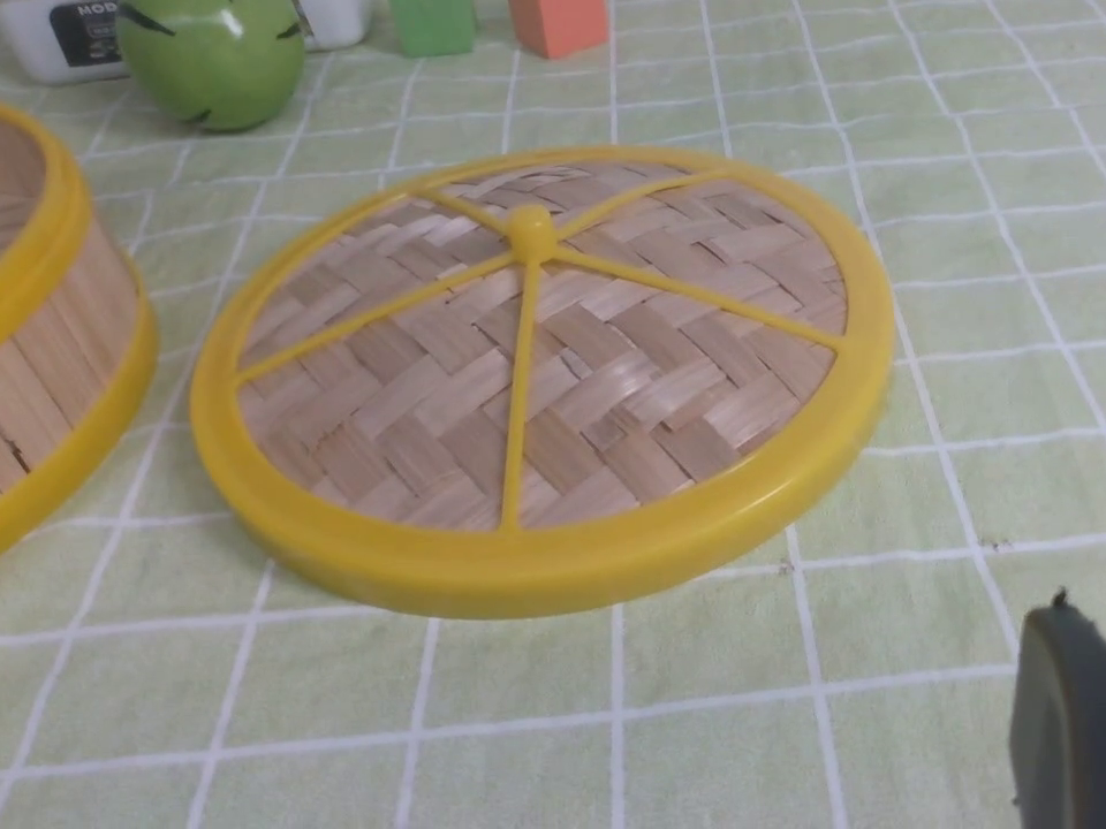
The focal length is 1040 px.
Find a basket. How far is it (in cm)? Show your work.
Pixel: (491, 462)
Edges: (195, 434), (893, 332)
Apparent size = √((893 - 195)² + (434 - 332)²) = 705 px
Physical size ≈ 21.3 cm
Distance = focal length × physical size / apparent size = 1040 × 21.3 / 705 = 31.4 cm
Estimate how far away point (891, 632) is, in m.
0.266
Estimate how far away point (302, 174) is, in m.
0.460
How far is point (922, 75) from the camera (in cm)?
48.0
